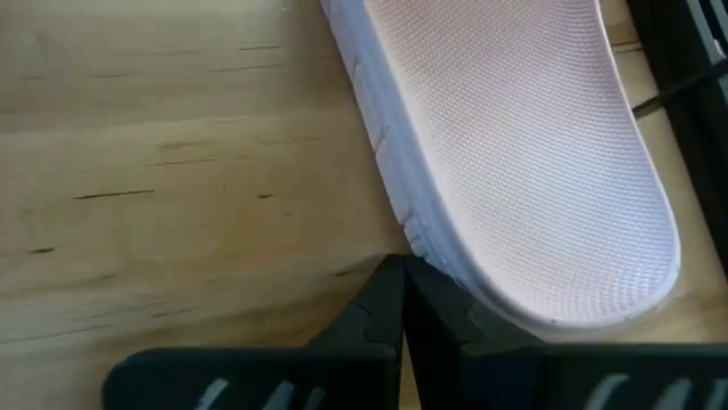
further back: the spot at x=451, y=27 or the spot at x=16, y=247	spot at x=451, y=27
the spot at x=703, y=111 to the spot at x=498, y=273 dist (cm)	12
Distance (the spot at x=284, y=303, the spot at x=580, y=47) (cm)	14
the spot at x=703, y=111 range from camera (cm)	15
more distant: the spot at x=498, y=273 or the spot at x=580, y=47	spot at x=580, y=47
distance from camera to the spot at x=420, y=54 (cm)	12
the spot at x=420, y=54 to the spot at x=16, y=247 dist (cm)	12
